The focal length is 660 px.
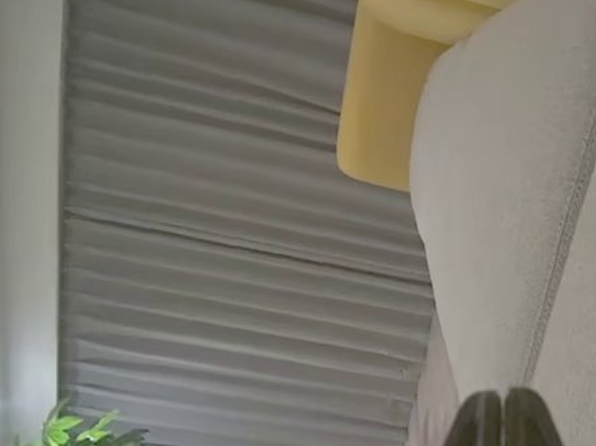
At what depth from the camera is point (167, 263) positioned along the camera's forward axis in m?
3.98

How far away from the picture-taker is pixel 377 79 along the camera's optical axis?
2752 mm

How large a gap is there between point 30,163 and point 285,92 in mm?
1301

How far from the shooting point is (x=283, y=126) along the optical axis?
3747 mm

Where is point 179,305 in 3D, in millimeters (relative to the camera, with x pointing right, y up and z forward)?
(-640, -473, 4019)

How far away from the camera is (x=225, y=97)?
3.76 m

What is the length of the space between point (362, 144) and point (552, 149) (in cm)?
226.8

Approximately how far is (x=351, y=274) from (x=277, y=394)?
87.6 centimetres

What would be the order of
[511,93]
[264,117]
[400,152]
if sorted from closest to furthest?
1. [511,93]
2. [400,152]
3. [264,117]

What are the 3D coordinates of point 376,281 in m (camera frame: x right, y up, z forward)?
(0.426, -0.320, 3.845)

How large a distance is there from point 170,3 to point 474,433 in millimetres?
3820

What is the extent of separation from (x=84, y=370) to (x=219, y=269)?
1.00 m

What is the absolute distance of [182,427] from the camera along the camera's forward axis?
4188mm

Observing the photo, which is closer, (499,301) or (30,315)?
(499,301)

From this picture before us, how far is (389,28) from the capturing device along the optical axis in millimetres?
2694

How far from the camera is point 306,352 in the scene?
398.8 cm

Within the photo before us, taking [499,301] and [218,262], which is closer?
[499,301]

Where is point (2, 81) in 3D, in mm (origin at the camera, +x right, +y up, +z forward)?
(-1338, 631, 3810)

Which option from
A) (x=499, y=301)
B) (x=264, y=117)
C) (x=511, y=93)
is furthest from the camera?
(x=264, y=117)

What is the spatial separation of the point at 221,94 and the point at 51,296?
141.2cm

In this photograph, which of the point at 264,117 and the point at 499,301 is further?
the point at 264,117

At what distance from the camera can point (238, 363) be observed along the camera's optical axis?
4055mm

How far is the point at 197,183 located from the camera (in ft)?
12.69
